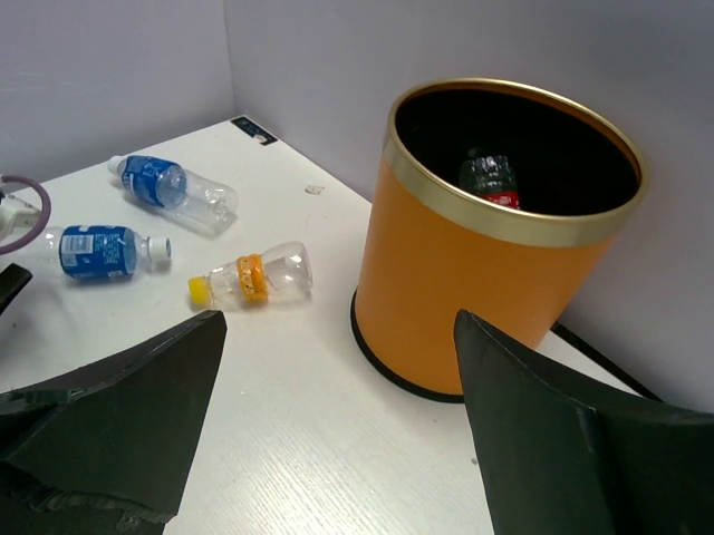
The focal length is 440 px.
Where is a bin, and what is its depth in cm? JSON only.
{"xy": [447, 251], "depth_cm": 34.8}
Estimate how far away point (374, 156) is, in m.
0.672
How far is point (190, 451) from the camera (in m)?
0.122
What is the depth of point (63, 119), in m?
0.674
